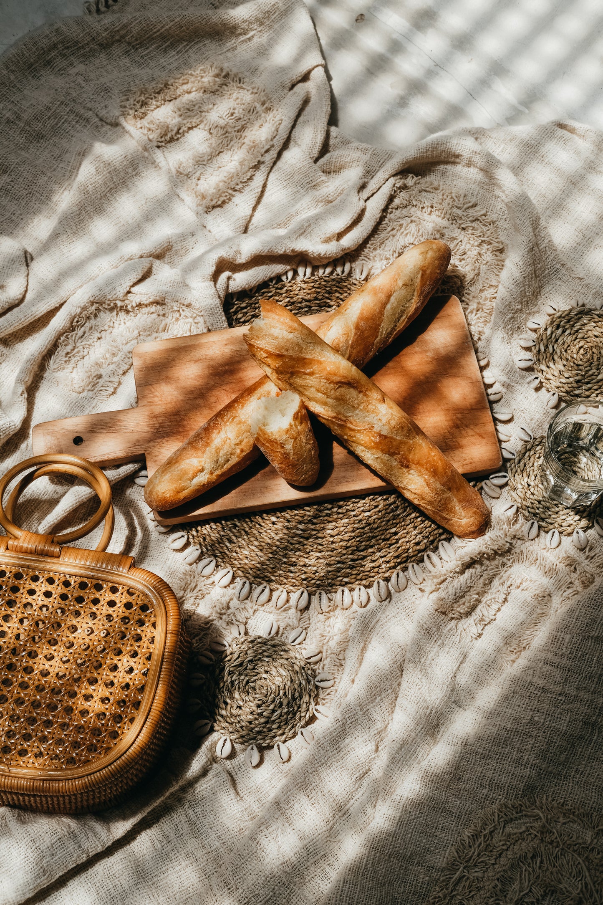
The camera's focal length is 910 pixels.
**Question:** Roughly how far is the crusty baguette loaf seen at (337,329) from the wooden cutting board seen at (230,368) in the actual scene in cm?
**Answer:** roughly 12.9 cm

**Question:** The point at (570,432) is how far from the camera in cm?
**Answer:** roughly 93.2 cm

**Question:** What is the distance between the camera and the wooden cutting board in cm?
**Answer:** roughly 95.8 cm

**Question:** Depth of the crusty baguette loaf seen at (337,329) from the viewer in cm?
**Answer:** roughly 90.2 cm

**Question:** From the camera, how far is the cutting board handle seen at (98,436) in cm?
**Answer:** roughly 93.9 cm

